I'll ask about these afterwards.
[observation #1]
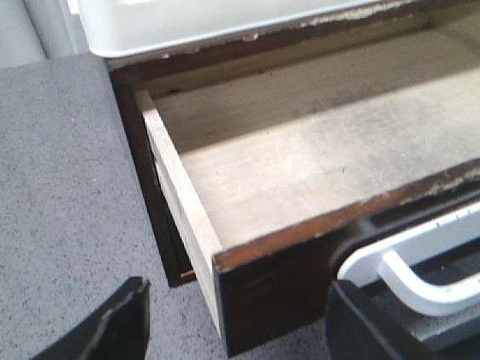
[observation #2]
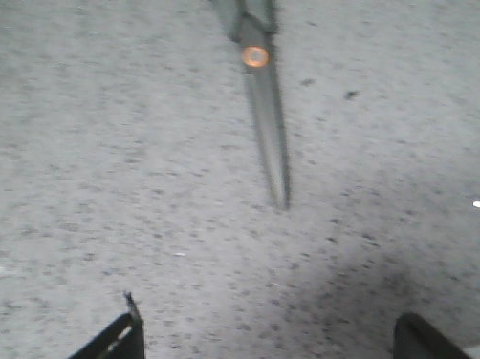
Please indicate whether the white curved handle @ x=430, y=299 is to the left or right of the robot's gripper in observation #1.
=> right
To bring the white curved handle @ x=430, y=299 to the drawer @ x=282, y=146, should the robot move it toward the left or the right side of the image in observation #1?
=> left
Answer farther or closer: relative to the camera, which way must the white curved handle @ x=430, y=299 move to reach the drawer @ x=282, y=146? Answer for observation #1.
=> farther
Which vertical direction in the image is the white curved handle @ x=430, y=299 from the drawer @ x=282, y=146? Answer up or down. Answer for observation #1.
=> down
